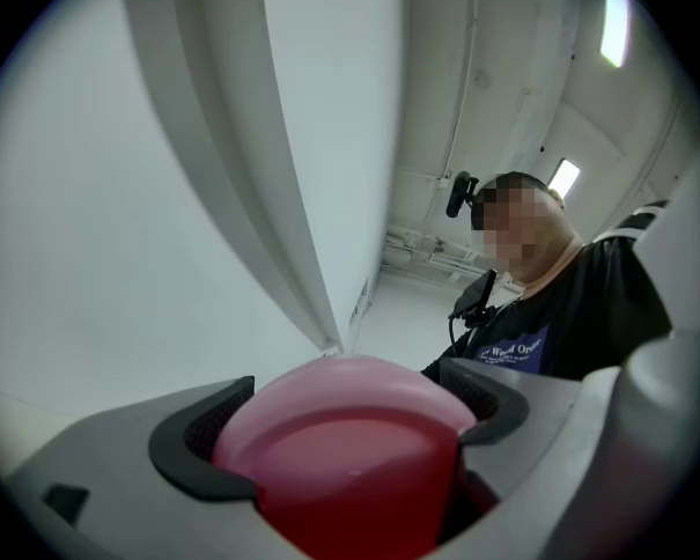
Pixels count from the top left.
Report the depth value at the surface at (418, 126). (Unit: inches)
49.6

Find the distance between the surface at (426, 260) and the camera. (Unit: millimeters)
2643

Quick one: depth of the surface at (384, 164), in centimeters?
111.5

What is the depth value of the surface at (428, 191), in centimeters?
174.7

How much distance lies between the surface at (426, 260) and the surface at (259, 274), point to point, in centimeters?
258.4

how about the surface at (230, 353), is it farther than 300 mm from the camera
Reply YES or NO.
YES

